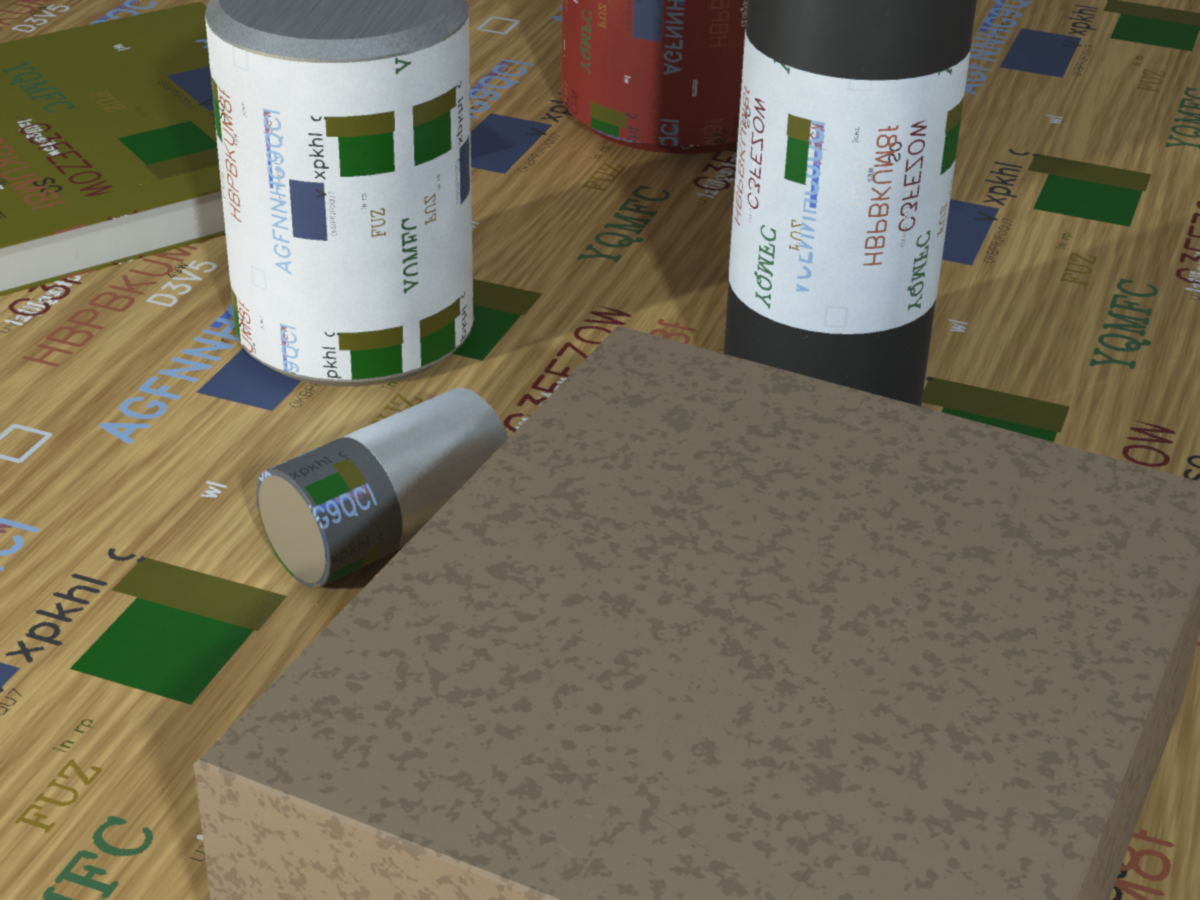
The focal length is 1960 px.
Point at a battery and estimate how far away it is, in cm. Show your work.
Position in the image: (374, 485)
Endpoints: (268, 540), (504, 428)
Size in pixels = sqrt((504 - 268)^2 + (540 - 428)^2) = 261 px
Actual size: about 6.8 cm
Depth = focal length * actual size / size in pixels = 1960 * 6.8 / 261 = 51.1 cm
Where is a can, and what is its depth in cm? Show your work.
Position in the image: (345, 182)
Endpoints: (222, 193), (470, 190)
Size in pixels = sqrt((470 - 222)^2 + (193 - 190)^2) = 248 px
Actual size: about 7.2 cm
Depth = focal length * actual size / size in pixels = 1960 * 7.2 / 248 = 56.9 cm
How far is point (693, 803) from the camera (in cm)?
35.6
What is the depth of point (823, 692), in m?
0.382
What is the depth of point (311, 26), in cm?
53.4
